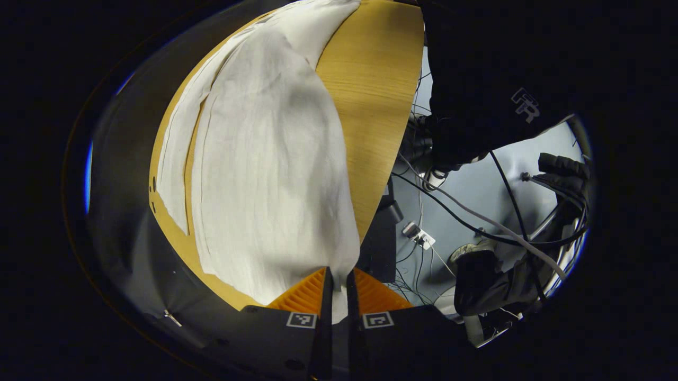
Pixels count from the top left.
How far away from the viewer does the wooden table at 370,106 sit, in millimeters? about 114 millimeters
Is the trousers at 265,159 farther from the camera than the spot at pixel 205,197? no
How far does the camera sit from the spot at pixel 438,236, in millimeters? about 677 millimeters
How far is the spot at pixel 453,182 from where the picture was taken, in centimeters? about 65.5 centimeters
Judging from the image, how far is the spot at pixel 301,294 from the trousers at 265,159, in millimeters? about 127 millimeters
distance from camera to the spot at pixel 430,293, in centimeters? about 69.1 centimeters
